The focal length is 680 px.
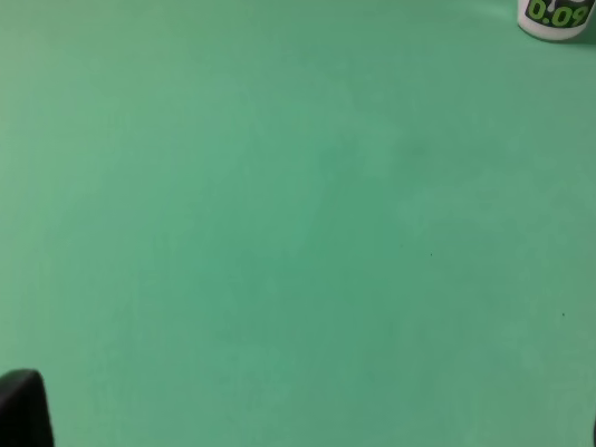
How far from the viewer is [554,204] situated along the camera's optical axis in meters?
0.360

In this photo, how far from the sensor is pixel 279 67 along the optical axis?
444 millimetres

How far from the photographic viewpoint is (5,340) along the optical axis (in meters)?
0.314

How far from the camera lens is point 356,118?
409 millimetres

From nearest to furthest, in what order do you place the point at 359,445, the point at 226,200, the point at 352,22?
the point at 359,445 → the point at 226,200 → the point at 352,22

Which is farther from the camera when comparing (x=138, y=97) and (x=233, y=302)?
(x=138, y=97)

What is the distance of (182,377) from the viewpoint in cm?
29.8

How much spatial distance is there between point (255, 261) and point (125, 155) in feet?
0.366

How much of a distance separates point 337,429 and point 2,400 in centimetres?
20.3

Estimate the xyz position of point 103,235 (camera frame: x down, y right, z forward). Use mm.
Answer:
(6, -102, 354)

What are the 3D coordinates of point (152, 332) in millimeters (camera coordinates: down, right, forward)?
(51, -68, 314)

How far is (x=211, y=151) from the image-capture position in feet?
1.292

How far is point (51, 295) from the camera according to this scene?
1.082 ft

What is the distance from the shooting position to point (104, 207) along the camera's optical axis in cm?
36.7

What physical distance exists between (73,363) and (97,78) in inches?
8.28

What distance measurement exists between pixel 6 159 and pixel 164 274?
0.436 ft

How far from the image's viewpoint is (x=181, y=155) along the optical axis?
39.3 cm

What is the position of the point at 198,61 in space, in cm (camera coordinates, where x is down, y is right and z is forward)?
(-10.7, -6.6, 45.1)

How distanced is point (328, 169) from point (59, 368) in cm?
17.4

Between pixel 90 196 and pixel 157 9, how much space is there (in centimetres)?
18.5

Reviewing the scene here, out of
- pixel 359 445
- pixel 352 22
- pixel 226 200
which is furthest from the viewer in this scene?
pixel 352 22

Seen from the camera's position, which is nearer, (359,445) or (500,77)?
(359,445)

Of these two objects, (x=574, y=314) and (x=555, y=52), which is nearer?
(x=574, y=314)
